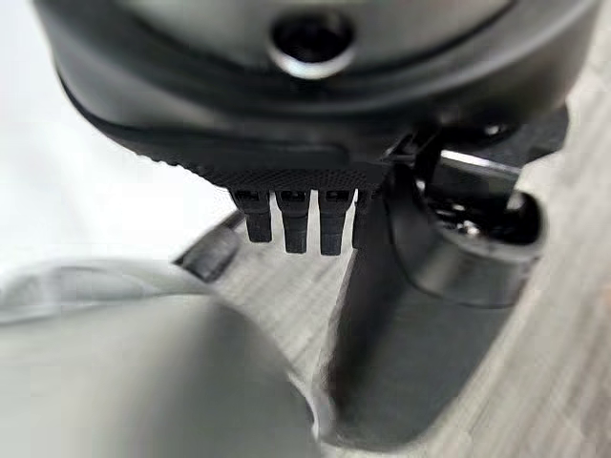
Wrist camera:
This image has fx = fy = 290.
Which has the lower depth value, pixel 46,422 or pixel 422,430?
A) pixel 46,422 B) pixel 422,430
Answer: B
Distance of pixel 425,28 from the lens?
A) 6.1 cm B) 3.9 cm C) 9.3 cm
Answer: B
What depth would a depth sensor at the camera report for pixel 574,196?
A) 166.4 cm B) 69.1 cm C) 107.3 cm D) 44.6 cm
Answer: B
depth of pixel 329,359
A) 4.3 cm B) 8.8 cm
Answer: B
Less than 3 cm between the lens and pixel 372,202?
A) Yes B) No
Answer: B
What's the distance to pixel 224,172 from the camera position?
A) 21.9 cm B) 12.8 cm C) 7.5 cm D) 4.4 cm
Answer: C
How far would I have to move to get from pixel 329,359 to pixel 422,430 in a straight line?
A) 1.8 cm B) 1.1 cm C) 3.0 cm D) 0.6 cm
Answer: C
